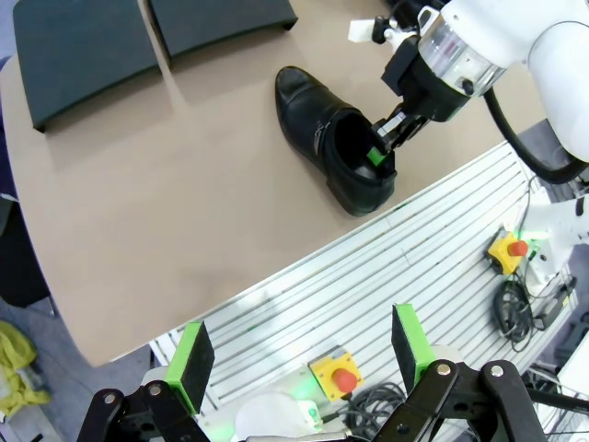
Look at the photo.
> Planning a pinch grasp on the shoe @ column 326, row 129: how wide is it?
About 0.10 metres
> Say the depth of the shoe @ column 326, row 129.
About 0.42 metres
